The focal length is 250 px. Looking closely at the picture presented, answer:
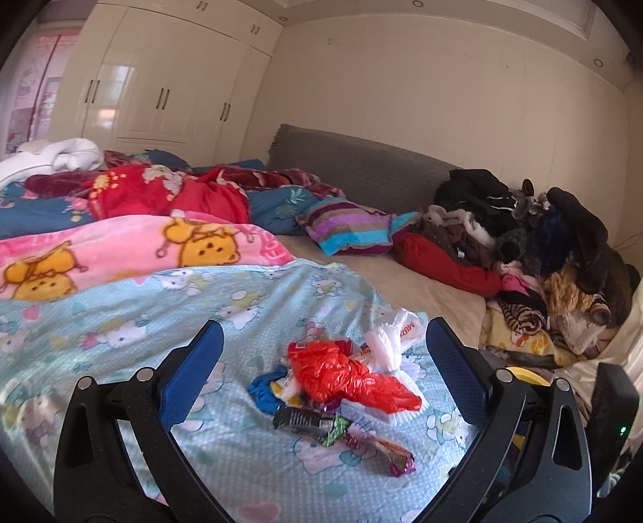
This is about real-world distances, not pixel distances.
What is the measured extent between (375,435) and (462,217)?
41.71 inches

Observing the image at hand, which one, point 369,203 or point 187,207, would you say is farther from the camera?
point 369,203

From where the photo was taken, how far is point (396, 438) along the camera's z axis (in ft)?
0.778

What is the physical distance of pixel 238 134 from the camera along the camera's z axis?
267.0 cm

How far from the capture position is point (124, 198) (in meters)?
0.477

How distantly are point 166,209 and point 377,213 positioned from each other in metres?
0.876

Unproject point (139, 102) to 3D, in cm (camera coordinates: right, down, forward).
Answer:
(-172.8, -146.3, 151.9)

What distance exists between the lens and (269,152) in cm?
223.6

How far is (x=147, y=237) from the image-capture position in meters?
0.414

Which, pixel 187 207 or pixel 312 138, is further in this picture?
pixel 312 138

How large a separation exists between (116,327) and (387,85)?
7.715 ft

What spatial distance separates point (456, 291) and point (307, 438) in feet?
2.796

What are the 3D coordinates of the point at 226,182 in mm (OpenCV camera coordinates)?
(-359, -281, 867)

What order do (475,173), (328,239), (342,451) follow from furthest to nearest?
(475,173), (328,239), (342,451)

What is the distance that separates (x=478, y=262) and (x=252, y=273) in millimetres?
1005

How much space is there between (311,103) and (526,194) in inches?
82.58

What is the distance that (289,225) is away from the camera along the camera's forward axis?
97.1 centimetres

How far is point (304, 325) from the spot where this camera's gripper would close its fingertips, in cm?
31.4

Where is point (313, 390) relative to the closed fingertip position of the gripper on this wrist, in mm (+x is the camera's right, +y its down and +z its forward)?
(-8, 102, 98)

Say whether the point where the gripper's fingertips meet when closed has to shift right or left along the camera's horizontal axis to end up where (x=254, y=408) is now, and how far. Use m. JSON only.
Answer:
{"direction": "left", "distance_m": 0.080}

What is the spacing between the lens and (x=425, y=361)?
1.358 feet

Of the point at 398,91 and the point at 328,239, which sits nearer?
the point at 328,239

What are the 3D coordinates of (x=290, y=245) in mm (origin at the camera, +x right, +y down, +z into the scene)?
(-108, -40, 866)

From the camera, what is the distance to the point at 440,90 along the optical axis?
1.503m

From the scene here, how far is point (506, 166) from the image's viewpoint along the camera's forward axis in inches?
53.30

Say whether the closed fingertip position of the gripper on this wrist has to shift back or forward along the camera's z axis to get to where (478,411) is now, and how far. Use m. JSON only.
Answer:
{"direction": "back", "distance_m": 0.072}

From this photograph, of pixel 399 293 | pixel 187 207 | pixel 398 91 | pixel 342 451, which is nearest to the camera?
pixel 342 451
